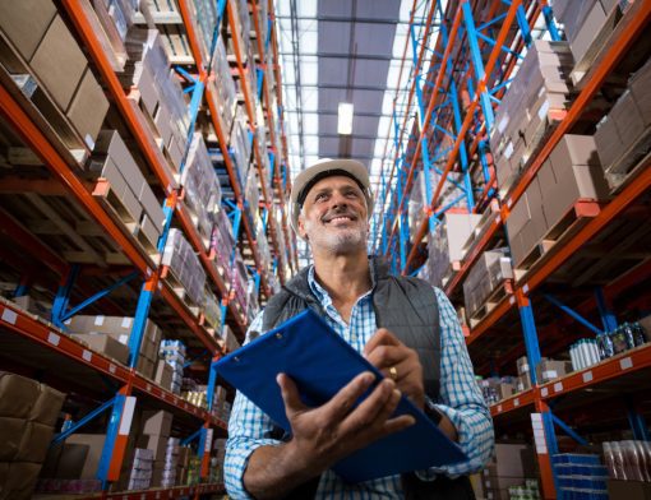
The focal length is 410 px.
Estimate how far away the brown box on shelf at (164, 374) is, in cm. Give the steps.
Edge pixels: (165, 360), (158, 385)
Physical span ≈ 32.2 cm
Span in the image = √((165 - 158)² + (385 - 360)²) = 26 px
Depth = focal length · physical span / span in the image = 410 · 32.2 / 26 = 507.8 cm
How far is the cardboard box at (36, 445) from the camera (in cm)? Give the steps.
Edge pixels: (40, 423), (26, 461)
Physical span ≈ 26.4 cm
Span in the image = √((40 - 26)² + (461 - 423)²) = 40 px
Depth = focal length · physical span / span in the image = 410 · 26.4 / 40 = 270.6 cm
